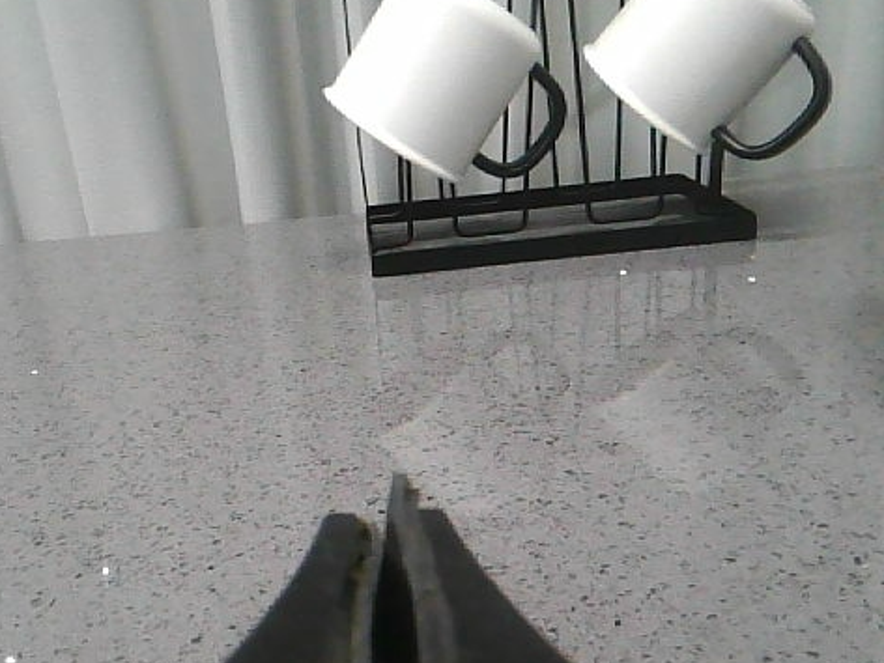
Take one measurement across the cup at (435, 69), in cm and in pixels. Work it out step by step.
True span ≈ 12.4 cm
Opposite edges: (368, 25), (550, 146)
Span in pixels = √((550 − 368)² + (146 − 25)²) = 219 px
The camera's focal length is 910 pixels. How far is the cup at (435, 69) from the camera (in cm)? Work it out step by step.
Depth = focal length × true span / span in pixels = 910 × 12.4 / 219 = 51.5 cm
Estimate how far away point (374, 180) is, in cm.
68.1
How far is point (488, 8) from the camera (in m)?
0.46
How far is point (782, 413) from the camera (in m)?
0.34
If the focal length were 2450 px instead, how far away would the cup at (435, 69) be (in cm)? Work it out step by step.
Depth = focal length × true span / span in pixels = 2450 × 12.4 / 219 = 138.7 cm
